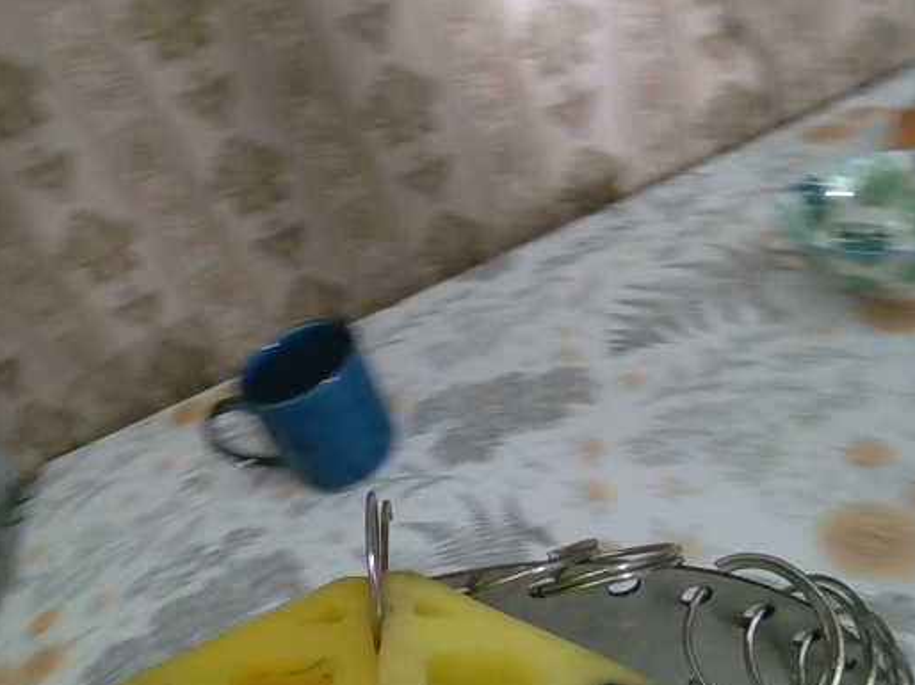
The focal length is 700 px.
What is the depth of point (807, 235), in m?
0.443
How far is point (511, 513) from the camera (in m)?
0.397
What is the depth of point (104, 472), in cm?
60.9
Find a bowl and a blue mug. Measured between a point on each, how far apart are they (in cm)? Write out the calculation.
Bowl: at (857, 217), depth ≈ 45.2 cm
Blue mug: at (328, 390), depth ≈ 42.1 cm
Offset across the image ≈ 36.4 cm
Depth offset = 45.2 − 42.1 = 3.1 cm
Straight-line distance = √(offset across the image² + depth offset²) = √(36.4² + 3.1²) = 36.5 cm
